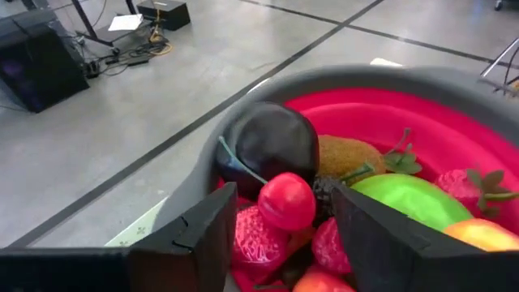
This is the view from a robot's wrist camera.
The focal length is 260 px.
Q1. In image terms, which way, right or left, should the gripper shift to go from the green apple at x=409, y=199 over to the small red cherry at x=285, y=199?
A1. Left

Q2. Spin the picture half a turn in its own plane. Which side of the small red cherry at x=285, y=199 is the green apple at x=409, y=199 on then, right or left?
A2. Left

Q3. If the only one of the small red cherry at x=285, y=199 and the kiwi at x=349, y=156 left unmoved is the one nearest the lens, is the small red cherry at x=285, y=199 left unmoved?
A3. Yes

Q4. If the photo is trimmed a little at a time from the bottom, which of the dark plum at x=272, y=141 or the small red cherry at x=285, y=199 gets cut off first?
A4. The small red cherry

